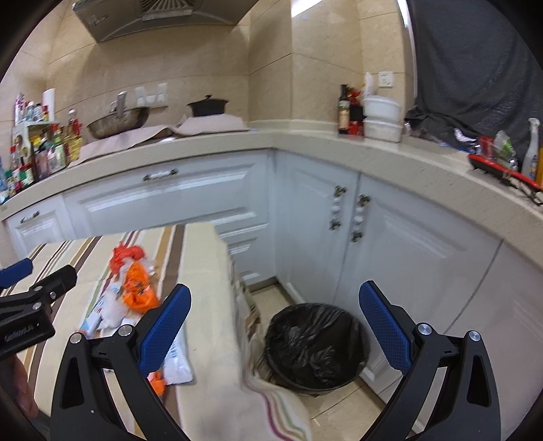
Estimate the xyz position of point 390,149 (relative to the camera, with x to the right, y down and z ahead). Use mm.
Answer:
(216, -146, 326)

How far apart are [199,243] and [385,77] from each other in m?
1.095

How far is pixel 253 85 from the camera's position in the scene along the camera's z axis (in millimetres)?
1010

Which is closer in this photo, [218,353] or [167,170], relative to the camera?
[218,353]

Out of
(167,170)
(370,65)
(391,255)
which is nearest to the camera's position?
(391,255)

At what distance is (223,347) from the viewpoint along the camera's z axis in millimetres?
234

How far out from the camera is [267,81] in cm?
86.9

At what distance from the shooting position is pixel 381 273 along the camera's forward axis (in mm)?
440

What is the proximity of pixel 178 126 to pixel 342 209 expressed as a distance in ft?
2.662

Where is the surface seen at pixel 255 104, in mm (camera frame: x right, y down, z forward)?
(-108, -711, 1045)

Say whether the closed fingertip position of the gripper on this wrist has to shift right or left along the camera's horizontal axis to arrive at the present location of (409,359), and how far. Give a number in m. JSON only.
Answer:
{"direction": "right", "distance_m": 0.050}

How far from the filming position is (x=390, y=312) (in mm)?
78

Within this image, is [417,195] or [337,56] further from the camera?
[337,56]

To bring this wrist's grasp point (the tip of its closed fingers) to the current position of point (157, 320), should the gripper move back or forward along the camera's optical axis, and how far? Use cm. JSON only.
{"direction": "back", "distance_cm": 5.5}

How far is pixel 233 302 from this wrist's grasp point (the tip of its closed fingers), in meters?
0.230

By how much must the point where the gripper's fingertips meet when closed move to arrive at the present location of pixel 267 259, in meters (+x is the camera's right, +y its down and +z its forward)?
(-0.035, 0.110, 0.849)

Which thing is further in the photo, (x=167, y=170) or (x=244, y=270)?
(x=244, y=270)

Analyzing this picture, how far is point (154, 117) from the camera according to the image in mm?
898

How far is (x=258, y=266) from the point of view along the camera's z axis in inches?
38.36

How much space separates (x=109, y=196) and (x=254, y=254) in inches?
25.59

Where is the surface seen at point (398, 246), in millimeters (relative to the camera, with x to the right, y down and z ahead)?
(263, 40, 386)

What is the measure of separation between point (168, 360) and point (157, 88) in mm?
1157

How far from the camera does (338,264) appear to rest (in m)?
0.580

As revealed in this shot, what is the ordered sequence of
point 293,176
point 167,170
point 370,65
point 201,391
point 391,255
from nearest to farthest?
point 201,391
point 391,255
point 167,170
point 293,176
point 370,65

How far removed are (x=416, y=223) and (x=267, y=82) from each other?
3.117 ft

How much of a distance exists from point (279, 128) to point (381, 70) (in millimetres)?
639

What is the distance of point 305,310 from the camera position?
0.571 m
